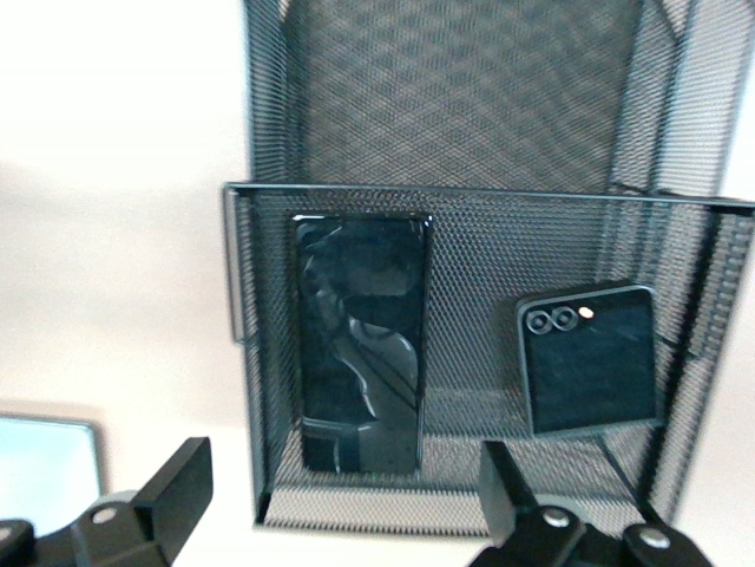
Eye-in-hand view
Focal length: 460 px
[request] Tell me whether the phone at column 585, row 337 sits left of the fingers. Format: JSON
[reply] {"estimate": false}
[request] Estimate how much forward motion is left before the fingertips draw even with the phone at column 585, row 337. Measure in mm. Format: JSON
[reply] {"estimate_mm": 88}
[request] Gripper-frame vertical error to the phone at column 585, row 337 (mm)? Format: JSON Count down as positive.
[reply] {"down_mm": -21}
